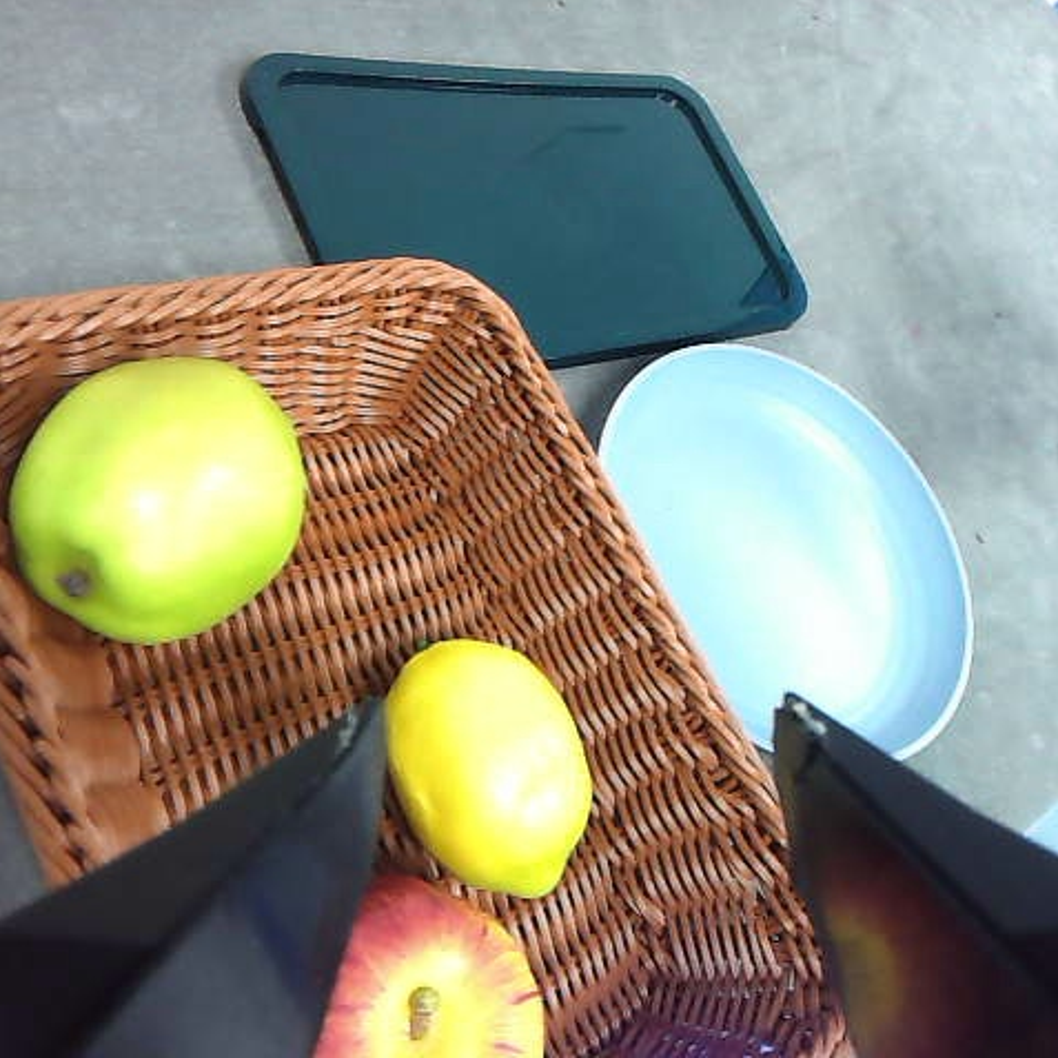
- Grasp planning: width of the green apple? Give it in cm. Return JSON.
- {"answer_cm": 7.9}
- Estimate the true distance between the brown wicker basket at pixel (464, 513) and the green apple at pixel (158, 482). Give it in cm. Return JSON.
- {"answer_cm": 13.4}
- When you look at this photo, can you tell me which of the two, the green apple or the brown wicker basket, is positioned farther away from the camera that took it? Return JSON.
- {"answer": "brown wicker basket"}
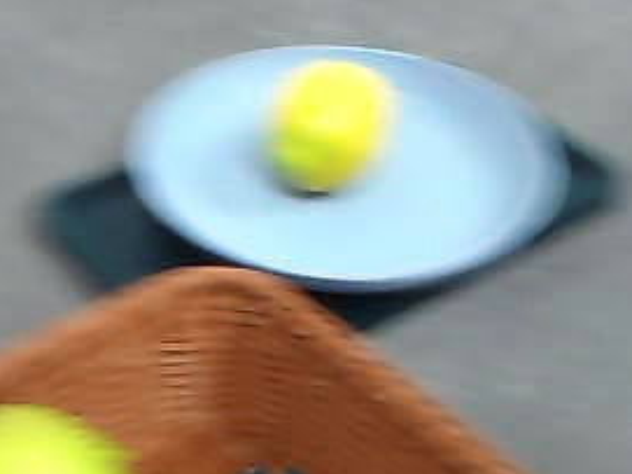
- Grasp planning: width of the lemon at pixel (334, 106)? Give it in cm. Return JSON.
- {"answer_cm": 5.6}
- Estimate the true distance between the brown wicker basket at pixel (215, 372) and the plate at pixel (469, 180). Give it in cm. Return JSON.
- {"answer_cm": 20.1}
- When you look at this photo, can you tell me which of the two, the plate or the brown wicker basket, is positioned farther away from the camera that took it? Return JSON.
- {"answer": "plate"}
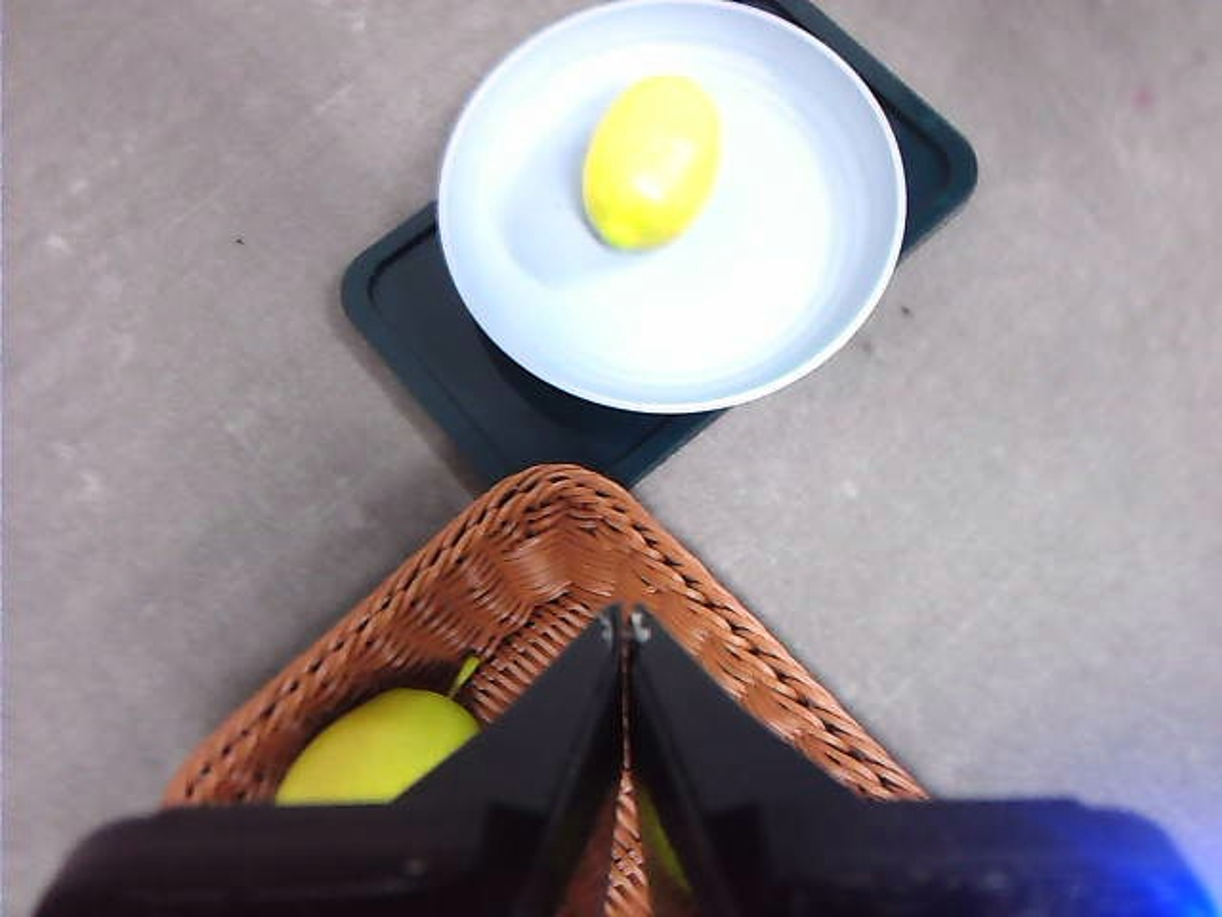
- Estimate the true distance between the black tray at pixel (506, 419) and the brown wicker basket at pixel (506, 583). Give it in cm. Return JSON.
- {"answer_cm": 8.2}
